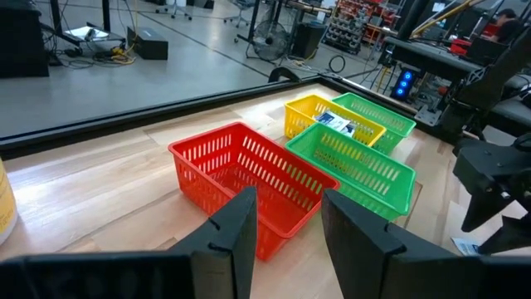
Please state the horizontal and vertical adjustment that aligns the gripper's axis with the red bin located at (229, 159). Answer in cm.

6.4 cm left, 8.0 cm down

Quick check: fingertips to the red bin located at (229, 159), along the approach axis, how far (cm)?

~24.8 cm

